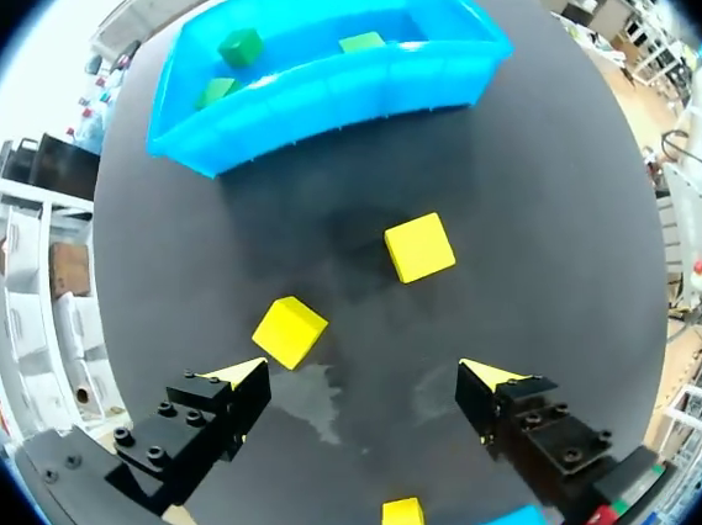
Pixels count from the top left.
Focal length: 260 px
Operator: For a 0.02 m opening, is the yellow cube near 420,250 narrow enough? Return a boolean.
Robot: false
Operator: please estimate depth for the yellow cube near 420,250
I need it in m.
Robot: approx. 0.135 m
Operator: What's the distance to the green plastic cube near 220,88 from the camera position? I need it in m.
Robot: approx. 0.141 m
